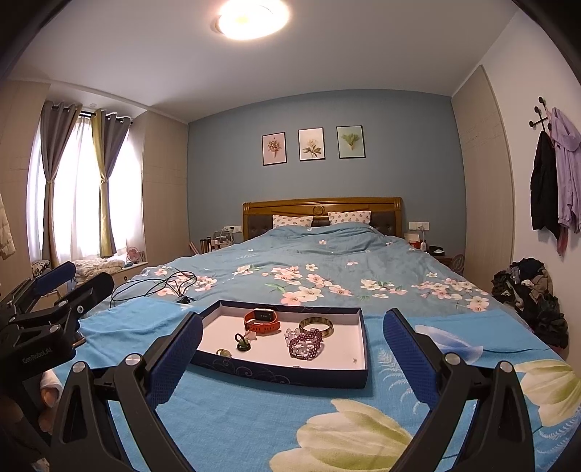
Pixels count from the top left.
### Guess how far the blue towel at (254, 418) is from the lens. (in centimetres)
19.3 centimetres from the camera.

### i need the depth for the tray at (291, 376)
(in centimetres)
The depth is 24.5 centimetres.

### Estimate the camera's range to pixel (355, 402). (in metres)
That's 0.207 metres.

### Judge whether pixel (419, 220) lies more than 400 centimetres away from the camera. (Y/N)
N

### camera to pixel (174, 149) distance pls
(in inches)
Pixel (174, 149) sits about 99.2 inches away.

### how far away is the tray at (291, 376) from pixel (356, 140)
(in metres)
My estimate is 2.515 metres.

